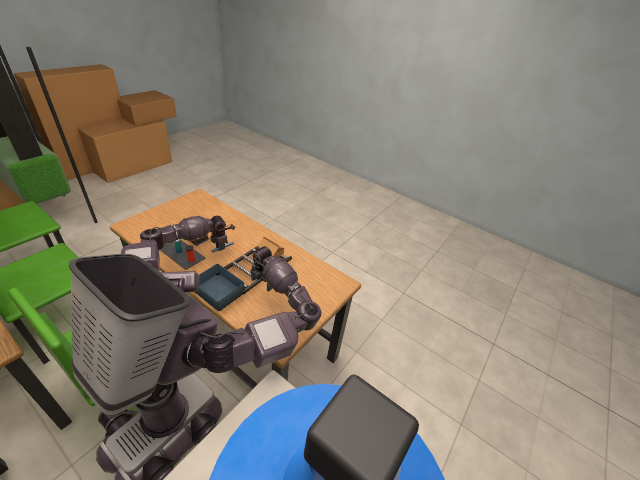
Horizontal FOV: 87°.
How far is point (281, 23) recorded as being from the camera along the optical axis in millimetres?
4371

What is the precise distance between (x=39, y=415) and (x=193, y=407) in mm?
1191

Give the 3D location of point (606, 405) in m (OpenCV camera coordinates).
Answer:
(2.022, 1.168, 2.370)

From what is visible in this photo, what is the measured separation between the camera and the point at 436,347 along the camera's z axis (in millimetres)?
2607

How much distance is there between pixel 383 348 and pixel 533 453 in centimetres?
108.1

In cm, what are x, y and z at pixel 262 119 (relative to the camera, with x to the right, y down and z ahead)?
(-91.8, -192.4, 536.1)

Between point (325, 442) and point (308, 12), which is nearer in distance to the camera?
point (325, 442)

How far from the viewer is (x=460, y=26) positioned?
3.21 m

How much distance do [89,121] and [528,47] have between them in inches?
179.22

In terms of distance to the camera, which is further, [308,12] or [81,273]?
[308,12]

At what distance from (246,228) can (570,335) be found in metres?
2.82

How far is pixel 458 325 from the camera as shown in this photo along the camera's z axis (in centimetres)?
280.0

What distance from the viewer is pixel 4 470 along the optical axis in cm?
173.2

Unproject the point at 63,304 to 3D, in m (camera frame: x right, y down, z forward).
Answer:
(-1.963, 0.494, 2.570)

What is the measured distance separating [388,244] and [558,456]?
2108mm

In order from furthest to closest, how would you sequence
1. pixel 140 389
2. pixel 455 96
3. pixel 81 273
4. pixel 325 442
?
1. pixel 455 96
2. pixel 140 389
3. pixel 81 273
4. pixel 325 442

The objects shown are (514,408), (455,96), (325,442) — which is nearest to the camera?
(325,442)

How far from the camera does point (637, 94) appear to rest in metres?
2.69

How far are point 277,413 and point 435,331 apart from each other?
2331 mm

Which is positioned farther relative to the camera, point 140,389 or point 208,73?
point 208,73

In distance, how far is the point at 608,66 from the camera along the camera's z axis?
2.72 m

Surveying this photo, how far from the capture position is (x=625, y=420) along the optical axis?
7.537ft

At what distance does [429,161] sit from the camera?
13.110 feet
